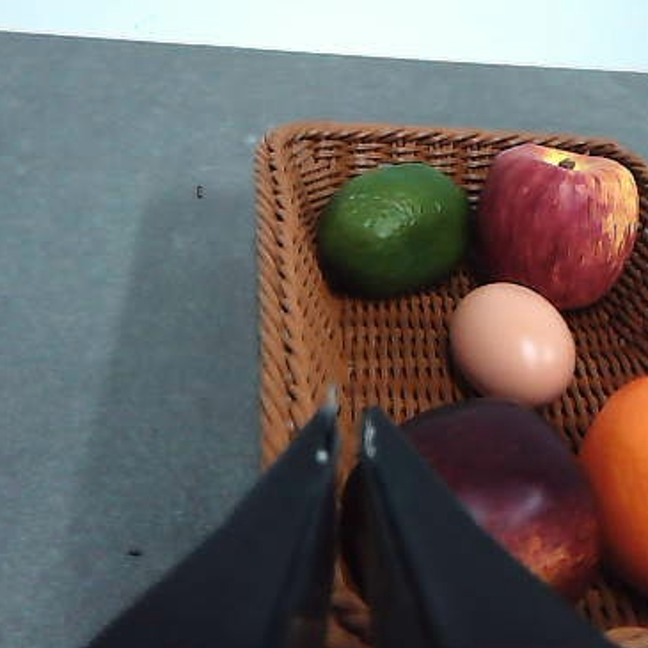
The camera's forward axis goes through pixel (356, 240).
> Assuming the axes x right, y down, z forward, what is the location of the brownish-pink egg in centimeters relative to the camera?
(5.8, 3.7, 29.5)
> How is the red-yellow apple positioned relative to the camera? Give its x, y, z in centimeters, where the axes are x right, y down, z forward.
(8.5, -0.7, 34.1)
